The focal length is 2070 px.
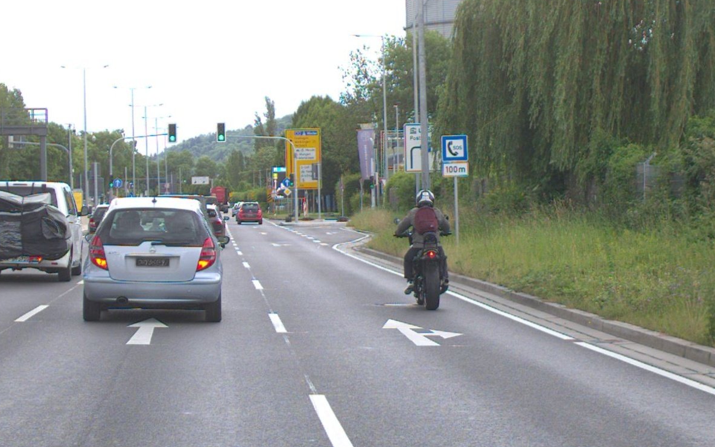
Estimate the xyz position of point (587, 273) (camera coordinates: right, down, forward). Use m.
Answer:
(3.65, 0.79, 32.88)

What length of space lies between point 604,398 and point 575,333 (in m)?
9.65

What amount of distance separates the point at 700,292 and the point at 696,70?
89.6 feet

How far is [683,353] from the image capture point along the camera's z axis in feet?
69.6

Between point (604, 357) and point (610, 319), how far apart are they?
4977 mm

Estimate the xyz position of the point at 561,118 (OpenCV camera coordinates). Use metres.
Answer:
(5.45, -2.78, 55.51)

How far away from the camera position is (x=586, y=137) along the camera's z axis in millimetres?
51821

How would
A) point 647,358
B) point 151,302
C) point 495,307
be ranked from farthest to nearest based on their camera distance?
1. point 495,307
2. point 151,302
3. point 647,358

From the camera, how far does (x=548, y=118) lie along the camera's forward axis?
181 feet

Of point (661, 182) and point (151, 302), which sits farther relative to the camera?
point (661, 182)

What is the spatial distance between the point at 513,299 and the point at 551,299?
9.79 ft

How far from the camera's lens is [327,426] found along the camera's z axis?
14.5 metres

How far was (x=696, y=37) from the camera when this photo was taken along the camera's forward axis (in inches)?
2211

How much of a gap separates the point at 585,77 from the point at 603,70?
3.41ft

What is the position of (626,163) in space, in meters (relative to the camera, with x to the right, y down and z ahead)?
(6.40, -1.42, 49.51)

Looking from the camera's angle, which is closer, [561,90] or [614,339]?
[614,339]

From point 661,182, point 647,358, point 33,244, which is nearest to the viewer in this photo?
point 647,358

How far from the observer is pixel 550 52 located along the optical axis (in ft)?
170

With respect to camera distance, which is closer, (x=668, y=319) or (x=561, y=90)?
(x=668, y=319)

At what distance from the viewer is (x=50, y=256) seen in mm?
36276

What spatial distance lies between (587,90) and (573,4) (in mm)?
2225

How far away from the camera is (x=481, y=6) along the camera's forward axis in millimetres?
55916

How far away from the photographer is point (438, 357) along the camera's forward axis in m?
21.4
